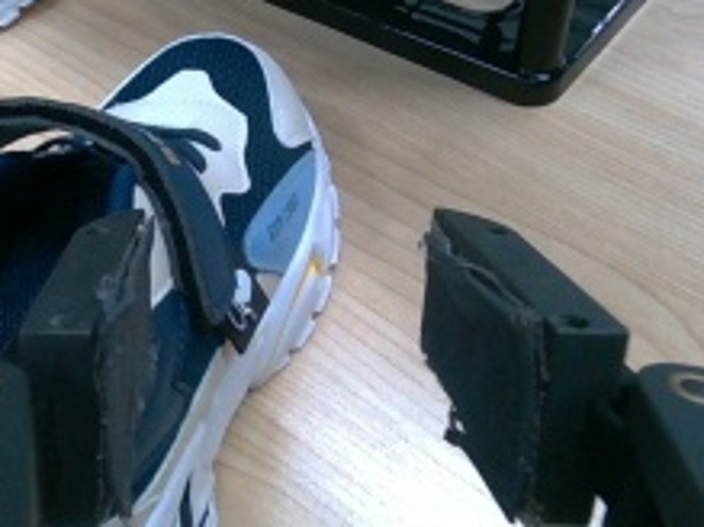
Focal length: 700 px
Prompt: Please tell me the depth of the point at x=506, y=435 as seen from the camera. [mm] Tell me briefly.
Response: 83 millimetres or so.

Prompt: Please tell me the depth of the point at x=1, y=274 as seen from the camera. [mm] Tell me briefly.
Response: 159 millimetres or so.

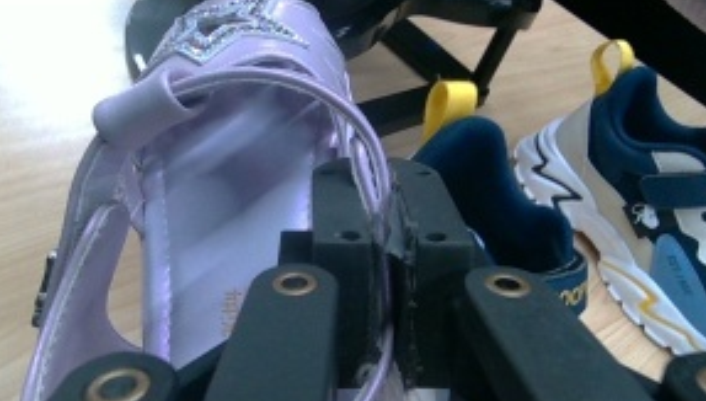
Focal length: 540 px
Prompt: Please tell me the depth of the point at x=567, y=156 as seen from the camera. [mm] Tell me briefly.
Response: 373 millimetres or so.

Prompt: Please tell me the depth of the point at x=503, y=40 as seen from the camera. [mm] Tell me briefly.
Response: 426 millimetres or so.

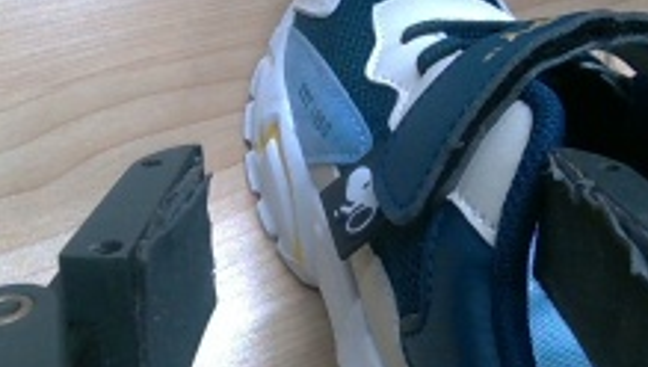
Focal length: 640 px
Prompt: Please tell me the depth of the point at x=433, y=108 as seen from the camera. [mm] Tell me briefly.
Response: 109 millimetres or so.

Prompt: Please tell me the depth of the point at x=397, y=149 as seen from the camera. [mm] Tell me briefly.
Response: 114 millimetres or so.

